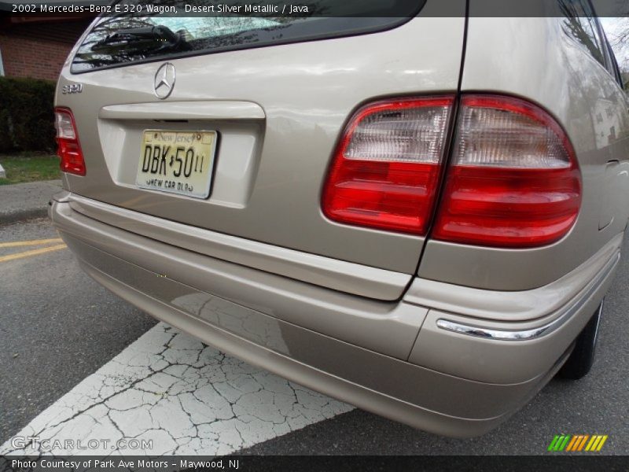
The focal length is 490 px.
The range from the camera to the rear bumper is 1.26 m.
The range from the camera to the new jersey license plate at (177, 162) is 1.57 m.
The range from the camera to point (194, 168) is 1.53 m.
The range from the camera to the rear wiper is 1.69 m.
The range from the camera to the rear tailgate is 1.36 m.
